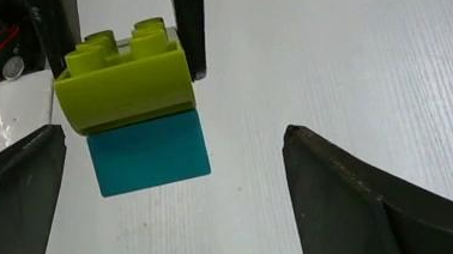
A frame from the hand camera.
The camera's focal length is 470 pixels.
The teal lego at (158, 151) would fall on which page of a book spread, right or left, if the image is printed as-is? Left
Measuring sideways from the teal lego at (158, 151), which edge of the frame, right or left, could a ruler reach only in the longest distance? Right
